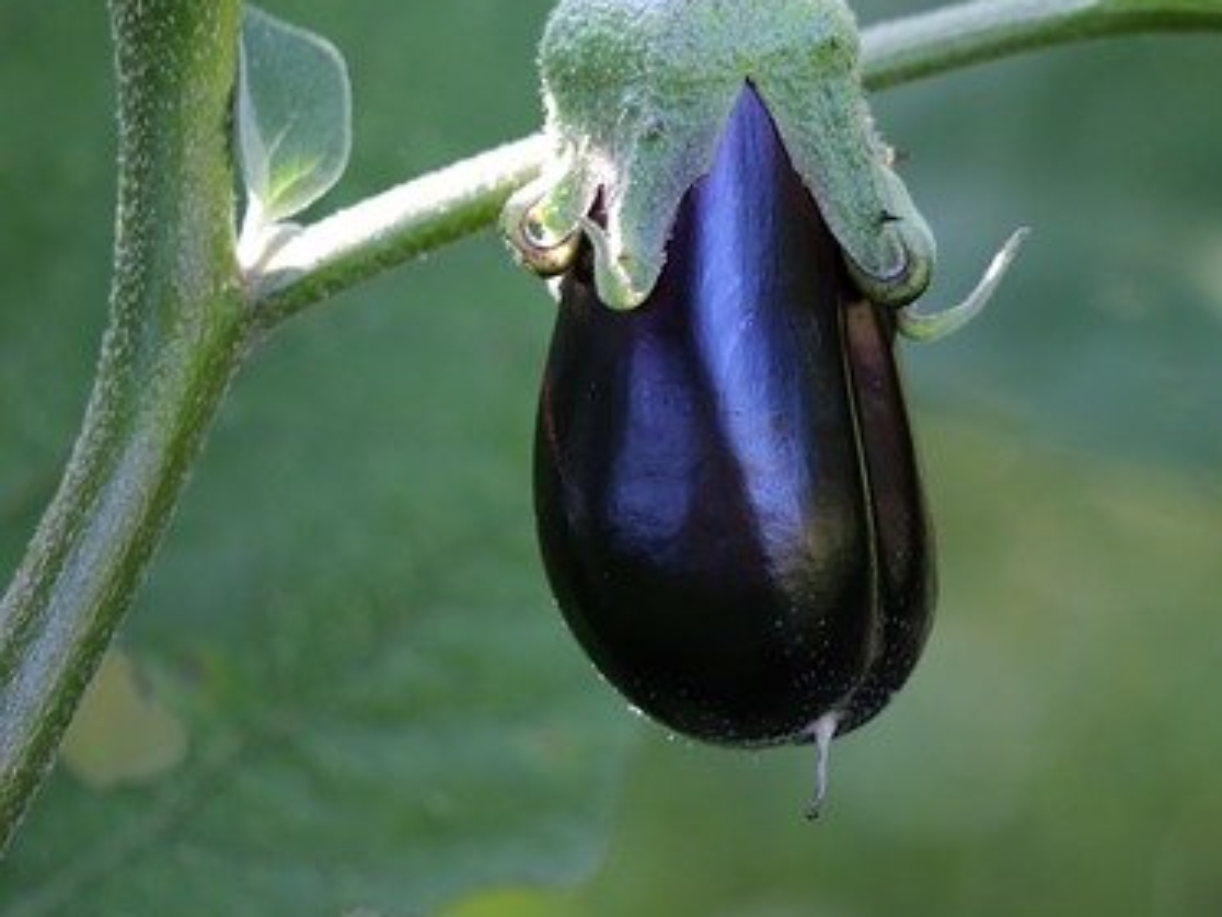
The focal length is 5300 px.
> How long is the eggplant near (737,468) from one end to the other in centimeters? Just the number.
8.1
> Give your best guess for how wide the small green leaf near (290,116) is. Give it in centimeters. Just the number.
1.5
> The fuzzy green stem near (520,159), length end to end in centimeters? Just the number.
13.2
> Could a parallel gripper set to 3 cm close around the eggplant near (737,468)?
No
